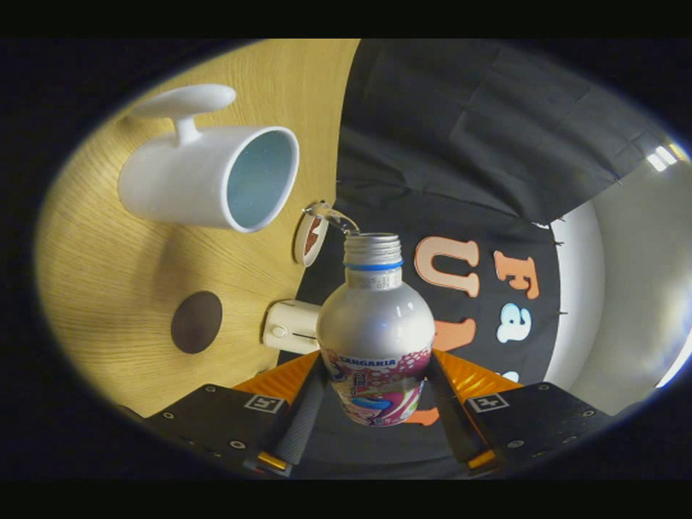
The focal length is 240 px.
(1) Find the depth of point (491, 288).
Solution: The distance from the camera to point (491, 288) is 85.5cm.
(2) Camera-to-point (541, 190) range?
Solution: Measured from the camera, point (541, 190) is 72.3cm away.
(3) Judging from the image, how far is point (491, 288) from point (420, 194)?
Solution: Point (491, 288) and point (420, 194) sit about 55.8cm from each other.
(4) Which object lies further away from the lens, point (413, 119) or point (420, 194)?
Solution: In this photo, of point (413, 119) and point (420, 194), the more distant one is point (420, 194).
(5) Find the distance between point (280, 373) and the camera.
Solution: From the viewpoint of this photo, point (280, 373) is 10.9cm away.
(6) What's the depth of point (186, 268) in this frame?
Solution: Point (186, 268) lies at roughly 18.4cm from the camera.
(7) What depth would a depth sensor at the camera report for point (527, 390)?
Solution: In this image, the depth of point (527, 390) is roughly 6.1cm.
